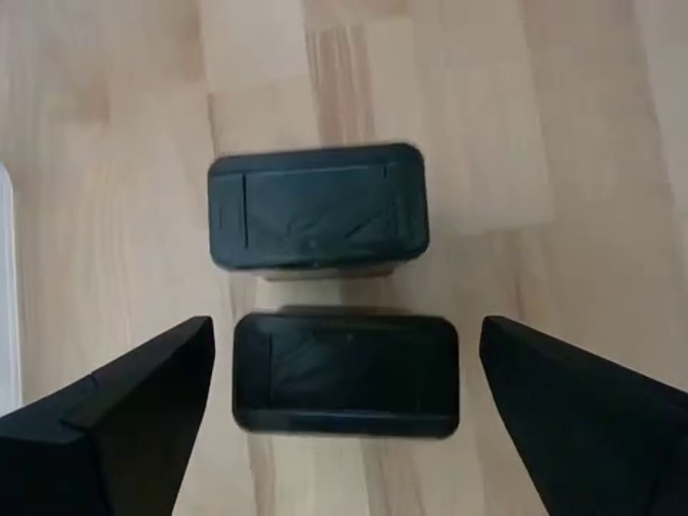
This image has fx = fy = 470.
### Estimate how far the spot at (25,113) lies from the spot at (252,341) in the physical scene.
[A] 17.8 centimeters
[B] 8.4 centimeters
A

### Estimate how far the spot at (138,288) lies from the spot at (605,301) in the physical scene.
[A] 79.0 centimeters
[B] 39.3 centimeters
[C] 19.6 centimeters
[D] 158.7 centimeters
C

### Estimate how far the spot at (27,62) lies from the spot at (588,295) in the physical scene.
[A] 17.1 centimeters
[B] 27.0 centimeters
B

### The spot at (27,62) is how far from the camera?
[A] 34.6 centimeters
[B] 20.5 centimeters
B

### depth check: the spot at (252,341) beyond the spot at (25,113)?
[A] Yes
[B] No
B

### What's the z-distance of the spot at (605,301) from the camera?
[A] 51.4 centimeters
[B] 19.7 centimeters
[C] 31.8 centimeters
B

### How far does the spot at (588,295) lie from the point of view of this shot?
[A] 19.7 centimeters
[B] 12.6 centimeters
[C] 8.0 centimeters
A

### Is the camera more than 30 centimeters away from the spot at (278,285)?
[A] Yes
[B] No
B

